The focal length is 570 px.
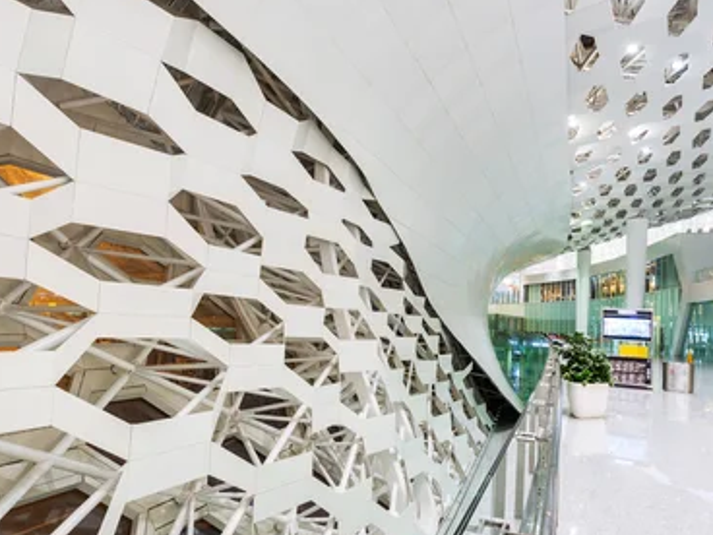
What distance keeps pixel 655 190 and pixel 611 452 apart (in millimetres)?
20875

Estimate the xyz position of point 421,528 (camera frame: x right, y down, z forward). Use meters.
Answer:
(0.87, 3.53, 7.64)

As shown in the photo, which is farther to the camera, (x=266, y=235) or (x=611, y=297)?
(x=611, y=297)

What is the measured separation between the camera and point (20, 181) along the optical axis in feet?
21.0

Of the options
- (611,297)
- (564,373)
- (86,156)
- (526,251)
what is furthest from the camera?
(611,297)

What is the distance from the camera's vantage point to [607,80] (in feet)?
37.4

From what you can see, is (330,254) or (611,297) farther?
(611,297)

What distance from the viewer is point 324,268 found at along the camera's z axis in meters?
6.10

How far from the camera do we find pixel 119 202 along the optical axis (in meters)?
3.56

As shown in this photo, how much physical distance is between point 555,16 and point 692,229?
31903 mm

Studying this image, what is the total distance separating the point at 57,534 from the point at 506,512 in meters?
2.81

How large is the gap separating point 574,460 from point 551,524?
4.68m

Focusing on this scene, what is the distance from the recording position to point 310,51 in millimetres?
5011

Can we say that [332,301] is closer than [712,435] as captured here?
Yes

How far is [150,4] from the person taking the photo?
369 cm

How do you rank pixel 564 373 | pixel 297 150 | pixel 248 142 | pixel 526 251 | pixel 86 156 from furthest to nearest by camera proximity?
pixel 526 251
pixel 564 373
pixel 297 150
pixel 248 142
pixel 86 156

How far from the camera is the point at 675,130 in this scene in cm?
1748

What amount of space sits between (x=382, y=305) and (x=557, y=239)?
17.8 m

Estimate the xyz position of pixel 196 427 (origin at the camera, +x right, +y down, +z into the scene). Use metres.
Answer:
(-1.15, 1.15, 4.03)

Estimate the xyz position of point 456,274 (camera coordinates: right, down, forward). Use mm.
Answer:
(1912, 141, 11083)

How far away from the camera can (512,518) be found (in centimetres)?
375

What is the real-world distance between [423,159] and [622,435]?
4924 mm

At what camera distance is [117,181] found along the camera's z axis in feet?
11.7
